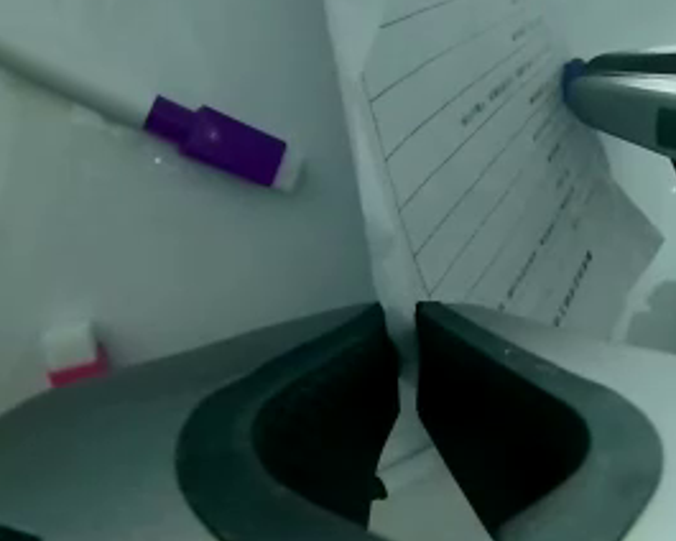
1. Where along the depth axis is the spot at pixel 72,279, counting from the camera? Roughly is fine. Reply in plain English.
The z-distance from the camera to the spot at pixel 72,279 is 9 cm.
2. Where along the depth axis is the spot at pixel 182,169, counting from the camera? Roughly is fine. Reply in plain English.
The z-distance from the camera to the spot at pixel 182,169 is 9 cm.
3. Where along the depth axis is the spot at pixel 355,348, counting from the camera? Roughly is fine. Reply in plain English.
The z-distance from the camera to the spot at pixel 355,348 is 10 cm.
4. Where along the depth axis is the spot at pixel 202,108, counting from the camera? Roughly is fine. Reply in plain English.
The z-distance from the camera to the spot at pixel 202,108 is 8 cm.
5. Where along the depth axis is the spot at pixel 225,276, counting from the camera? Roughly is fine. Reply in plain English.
The z-distance from the camera to the spot at pixel 225,276 is 10 cm.
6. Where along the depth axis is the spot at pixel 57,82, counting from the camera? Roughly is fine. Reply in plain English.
The z-distance from the camera to the spot at pixel 57,82 is 7 cm.
